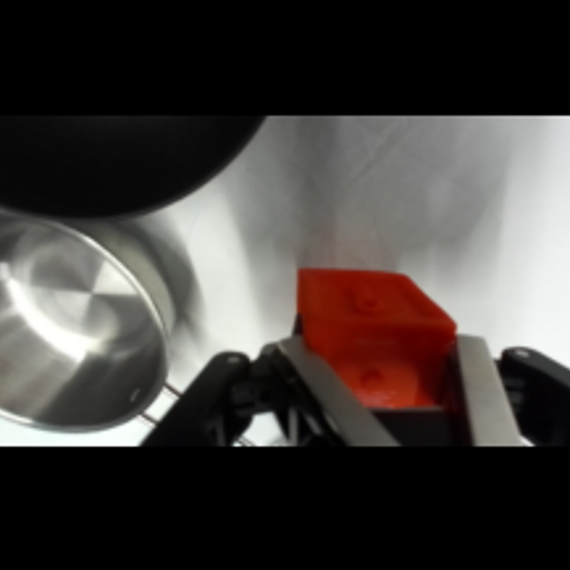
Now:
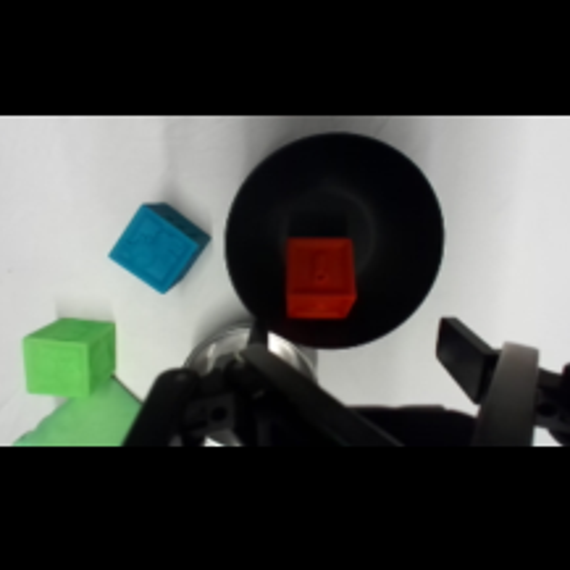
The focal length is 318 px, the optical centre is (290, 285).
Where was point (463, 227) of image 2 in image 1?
out of view
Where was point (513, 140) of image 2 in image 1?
out of view
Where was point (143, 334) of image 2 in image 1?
out of view
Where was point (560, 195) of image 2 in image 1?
out of view
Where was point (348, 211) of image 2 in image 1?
out of view
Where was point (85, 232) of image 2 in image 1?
out of view
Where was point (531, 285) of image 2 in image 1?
out of view
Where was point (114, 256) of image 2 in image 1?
out of view
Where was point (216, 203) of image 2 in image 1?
out of view
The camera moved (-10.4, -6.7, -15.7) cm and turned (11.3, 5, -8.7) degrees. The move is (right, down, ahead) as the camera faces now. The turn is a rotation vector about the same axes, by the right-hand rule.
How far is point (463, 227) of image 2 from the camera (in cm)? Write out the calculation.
Same point in image 1: out of view, so can't triangulate
Depth by eye ≈ 31.1 cm
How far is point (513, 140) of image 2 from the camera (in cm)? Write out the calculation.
Same point in image 1: out of view, so can't triangulate
Depth by eye ≈ 29.5 cm
